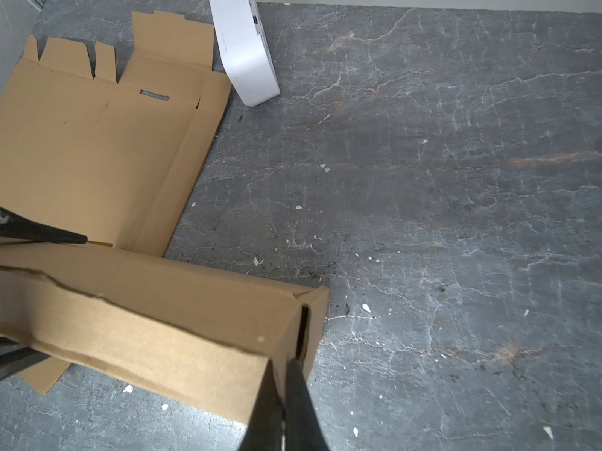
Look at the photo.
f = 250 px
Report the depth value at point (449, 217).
Roughly 26.3 cm.

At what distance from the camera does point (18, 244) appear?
Roughly 12.8 cm.

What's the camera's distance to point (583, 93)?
Roughly 26.5 cm.

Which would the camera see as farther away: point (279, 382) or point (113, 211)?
Point (113, 211).

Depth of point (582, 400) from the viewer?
Roughly 21.8 cm.

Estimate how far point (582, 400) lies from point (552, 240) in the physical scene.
Roughly 12.1 cm.

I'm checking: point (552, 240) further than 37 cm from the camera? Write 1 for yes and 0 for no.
0

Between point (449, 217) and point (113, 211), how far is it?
Roughly 41.5 cm.

